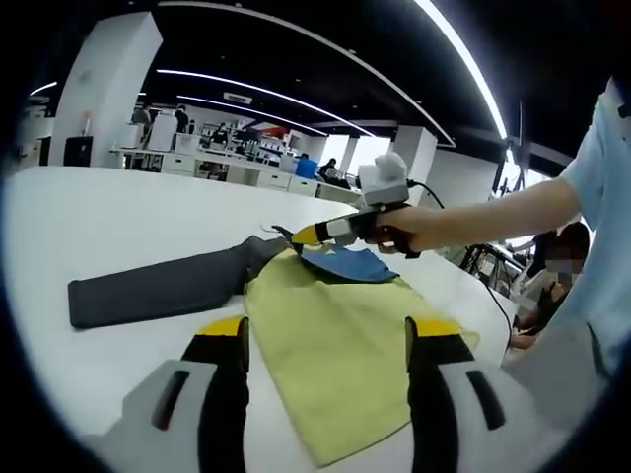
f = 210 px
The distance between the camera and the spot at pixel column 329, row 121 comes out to 5.5 metres.
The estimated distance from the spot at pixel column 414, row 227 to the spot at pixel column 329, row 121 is 6.2 metres.
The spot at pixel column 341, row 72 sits 2.8 metres from the camera.
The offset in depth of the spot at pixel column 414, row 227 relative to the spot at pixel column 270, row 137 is -5.1 metres.
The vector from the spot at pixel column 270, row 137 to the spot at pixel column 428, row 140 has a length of 4.2 metres.
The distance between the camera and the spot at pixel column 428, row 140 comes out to 4.0 metres.
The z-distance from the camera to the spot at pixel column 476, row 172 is 3.9 metres.
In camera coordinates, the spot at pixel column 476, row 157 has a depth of 4.0 metres.
